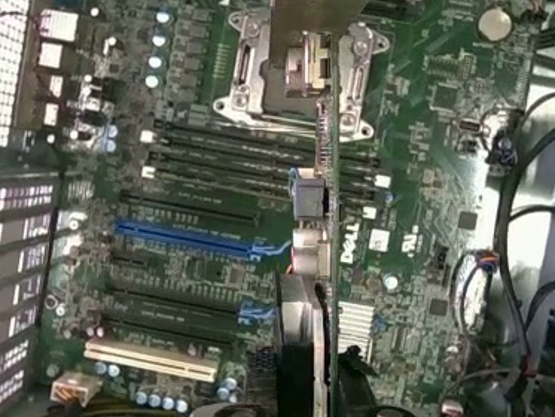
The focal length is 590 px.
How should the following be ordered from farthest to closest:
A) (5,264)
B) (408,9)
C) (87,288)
(87,288) → (408,9) → (5,264)

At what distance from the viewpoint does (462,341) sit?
376 mm

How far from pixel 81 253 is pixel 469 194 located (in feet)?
0.834

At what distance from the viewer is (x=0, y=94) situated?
1.076 ft

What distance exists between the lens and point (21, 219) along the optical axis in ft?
1.121

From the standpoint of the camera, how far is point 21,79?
0.346m

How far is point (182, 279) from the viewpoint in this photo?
38.4cm

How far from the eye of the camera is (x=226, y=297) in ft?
1.255

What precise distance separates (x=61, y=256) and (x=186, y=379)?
0.115 m

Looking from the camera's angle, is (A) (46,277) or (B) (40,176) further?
(A) (46,277)

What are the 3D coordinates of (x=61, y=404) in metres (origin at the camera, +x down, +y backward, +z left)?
(0.128, -0.386, 0.141)

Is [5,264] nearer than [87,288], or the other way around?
[5,264]

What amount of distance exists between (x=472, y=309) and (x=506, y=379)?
0.053m

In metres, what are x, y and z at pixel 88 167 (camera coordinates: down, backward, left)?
(-0.027, -0.382, 0.124)

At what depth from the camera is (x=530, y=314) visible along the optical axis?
352mm

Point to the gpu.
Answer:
[319, 274]

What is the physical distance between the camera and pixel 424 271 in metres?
0.374

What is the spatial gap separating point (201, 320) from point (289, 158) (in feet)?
0.393
